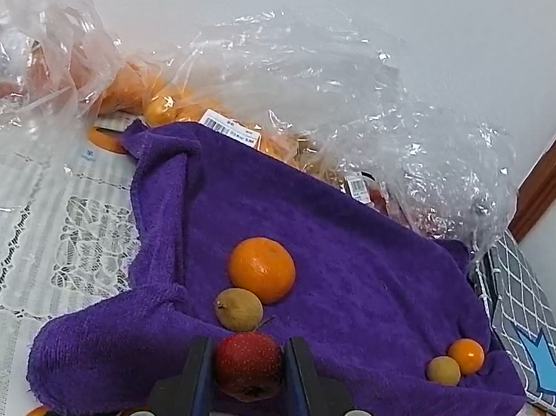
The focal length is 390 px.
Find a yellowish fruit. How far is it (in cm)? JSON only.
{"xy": [238, 308], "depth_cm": 19.4}
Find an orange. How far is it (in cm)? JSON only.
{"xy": [262, 266], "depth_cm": 22.0}
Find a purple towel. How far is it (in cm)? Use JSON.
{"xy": [380, 300], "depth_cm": 31.1}
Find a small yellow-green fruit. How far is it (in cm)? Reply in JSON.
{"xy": [442, 370], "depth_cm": 25.1}
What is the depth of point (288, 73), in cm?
38.8
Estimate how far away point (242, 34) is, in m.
0.353
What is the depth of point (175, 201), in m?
0.211
